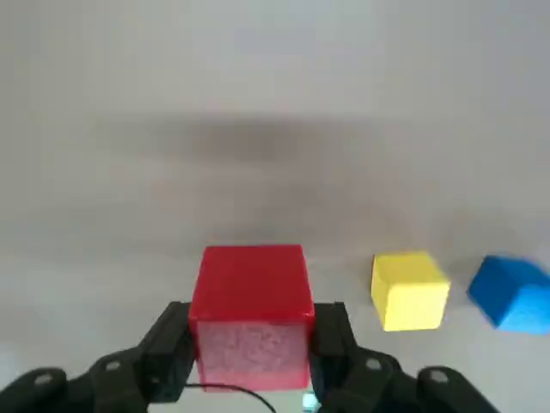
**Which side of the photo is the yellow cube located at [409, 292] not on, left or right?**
left

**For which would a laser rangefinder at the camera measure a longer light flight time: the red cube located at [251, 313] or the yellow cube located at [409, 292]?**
the yellow cube

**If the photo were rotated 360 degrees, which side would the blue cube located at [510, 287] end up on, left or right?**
right

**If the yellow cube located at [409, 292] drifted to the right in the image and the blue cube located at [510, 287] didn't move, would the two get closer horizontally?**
yes

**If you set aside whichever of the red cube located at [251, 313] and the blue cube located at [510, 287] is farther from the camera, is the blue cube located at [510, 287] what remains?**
no

